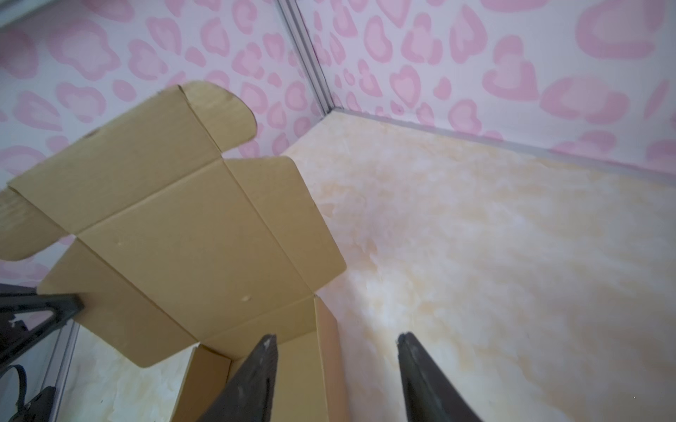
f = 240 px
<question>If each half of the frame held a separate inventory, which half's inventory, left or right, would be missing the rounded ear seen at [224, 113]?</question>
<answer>Right.</answer>
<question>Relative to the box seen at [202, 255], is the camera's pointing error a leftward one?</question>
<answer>No.</answer>
